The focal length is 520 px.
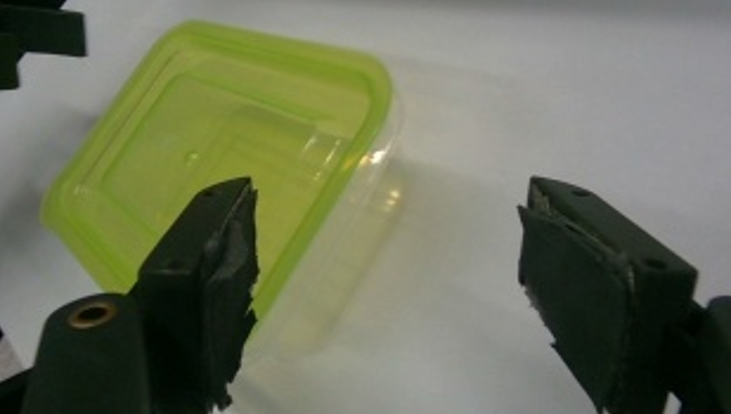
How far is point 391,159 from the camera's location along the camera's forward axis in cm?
20.6

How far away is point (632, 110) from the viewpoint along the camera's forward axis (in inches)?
6.56

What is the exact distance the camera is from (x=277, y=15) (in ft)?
0.945

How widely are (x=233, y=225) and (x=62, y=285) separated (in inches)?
9.50

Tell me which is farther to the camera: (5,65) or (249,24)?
(249,24)

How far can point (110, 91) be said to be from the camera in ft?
1.147

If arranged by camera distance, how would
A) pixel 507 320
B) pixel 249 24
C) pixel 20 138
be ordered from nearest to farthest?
pixel 507 320 < pixel 249 24 < pixel 20 138

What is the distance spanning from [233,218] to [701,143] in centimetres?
13.8

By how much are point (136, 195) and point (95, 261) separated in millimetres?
40

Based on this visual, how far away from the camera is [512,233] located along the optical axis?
0.556 ft

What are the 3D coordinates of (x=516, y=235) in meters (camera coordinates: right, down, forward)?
(0.049, 0.009, 0.168)

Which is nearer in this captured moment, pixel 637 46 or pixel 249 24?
pixel 637 46

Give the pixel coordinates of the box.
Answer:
(225, 171)

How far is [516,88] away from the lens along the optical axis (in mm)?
191

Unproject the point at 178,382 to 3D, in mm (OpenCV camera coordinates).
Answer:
(-27, 26, 75)

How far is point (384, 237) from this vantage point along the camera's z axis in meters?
0.192

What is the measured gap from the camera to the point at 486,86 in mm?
198

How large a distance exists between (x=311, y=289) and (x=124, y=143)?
11.0 centimetres
